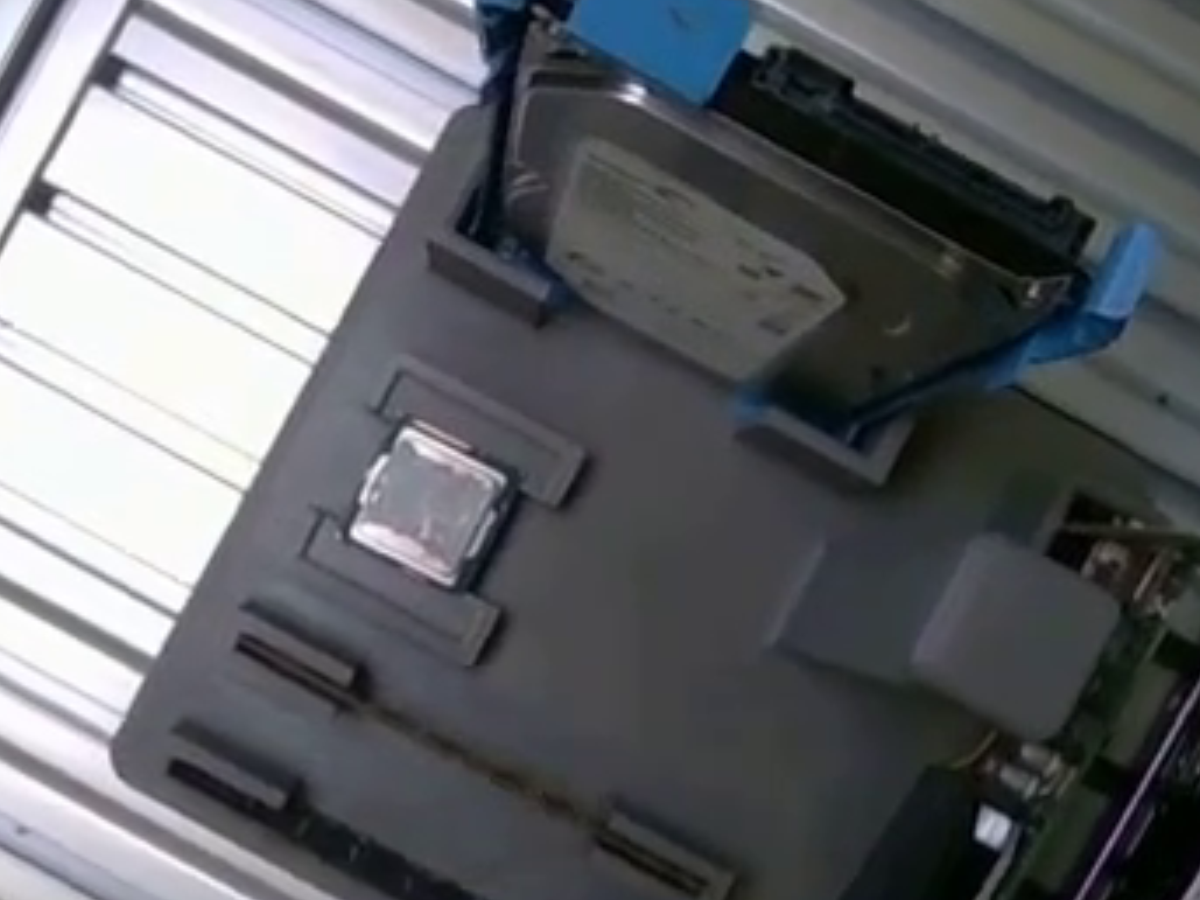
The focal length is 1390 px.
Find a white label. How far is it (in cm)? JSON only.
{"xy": [645, 246], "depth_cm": 29.3}
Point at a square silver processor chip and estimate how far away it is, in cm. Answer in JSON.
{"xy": [428, 516], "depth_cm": 36.0}
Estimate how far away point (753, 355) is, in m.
0.327
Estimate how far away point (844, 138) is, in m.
0.224
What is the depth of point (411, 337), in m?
0.370
